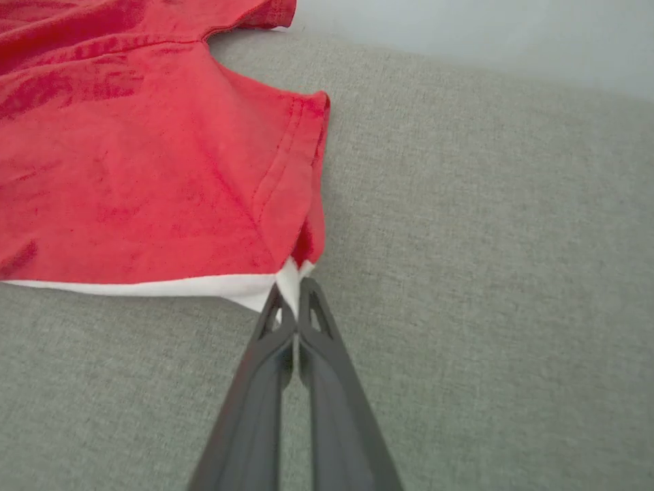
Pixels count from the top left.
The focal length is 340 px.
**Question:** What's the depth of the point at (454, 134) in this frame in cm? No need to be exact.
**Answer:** approx. 20 centimeters

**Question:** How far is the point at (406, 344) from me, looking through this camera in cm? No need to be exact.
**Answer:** approx. 14 centimeters

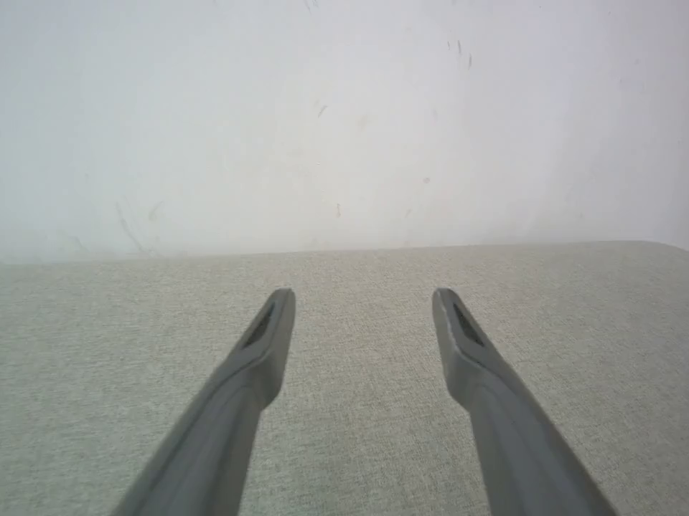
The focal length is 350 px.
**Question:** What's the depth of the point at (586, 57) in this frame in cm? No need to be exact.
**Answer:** approx. 44 centimeters

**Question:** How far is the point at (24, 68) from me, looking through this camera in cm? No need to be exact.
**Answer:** approx. 35 centimeters

